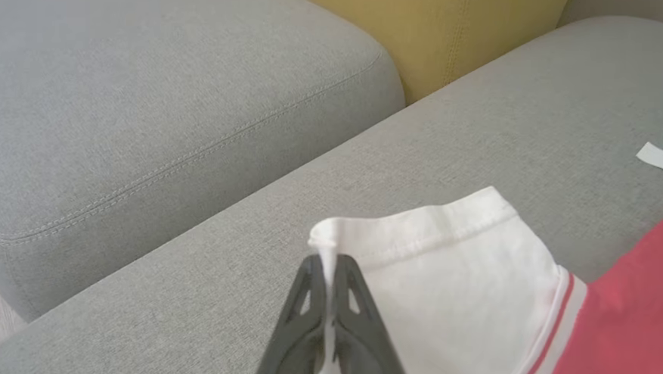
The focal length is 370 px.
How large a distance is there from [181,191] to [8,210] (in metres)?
0.160

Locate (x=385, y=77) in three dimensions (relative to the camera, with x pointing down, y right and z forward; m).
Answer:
(-0.152, 0.076, 0.541)

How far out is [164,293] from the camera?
0.793ft

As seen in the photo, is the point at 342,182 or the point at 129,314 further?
the point at 342,182

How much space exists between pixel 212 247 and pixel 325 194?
0.096 m

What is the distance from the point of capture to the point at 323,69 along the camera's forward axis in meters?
0.485

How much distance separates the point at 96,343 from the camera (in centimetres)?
21.7

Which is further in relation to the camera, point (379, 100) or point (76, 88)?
point (379, 100)

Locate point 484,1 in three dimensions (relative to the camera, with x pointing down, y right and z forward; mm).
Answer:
(-235, 196, 499)

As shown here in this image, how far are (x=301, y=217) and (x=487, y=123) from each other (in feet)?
0.636

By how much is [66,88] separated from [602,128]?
1.834 feet

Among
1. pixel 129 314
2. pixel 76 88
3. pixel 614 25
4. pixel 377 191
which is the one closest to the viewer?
pixel 129 314

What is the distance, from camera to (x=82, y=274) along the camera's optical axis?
1.149 ft

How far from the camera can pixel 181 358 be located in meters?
0.202

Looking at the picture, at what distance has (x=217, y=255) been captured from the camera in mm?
262

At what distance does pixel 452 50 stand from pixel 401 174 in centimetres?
31.9

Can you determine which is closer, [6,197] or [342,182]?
[342,182]

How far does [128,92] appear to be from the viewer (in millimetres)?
428

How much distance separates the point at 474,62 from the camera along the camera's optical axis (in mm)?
560

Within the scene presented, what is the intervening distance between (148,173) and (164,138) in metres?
0.043

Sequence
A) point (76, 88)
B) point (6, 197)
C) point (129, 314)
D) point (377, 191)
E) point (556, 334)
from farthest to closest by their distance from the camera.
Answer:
1. point (76, 88)
2. point (6, 197)
3. point (377, 191)
4. point (129, 314)
5. point (556, 334)

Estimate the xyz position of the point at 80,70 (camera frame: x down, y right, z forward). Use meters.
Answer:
(-0.142, -0.306, 0.459)

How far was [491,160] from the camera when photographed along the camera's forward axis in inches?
11.87
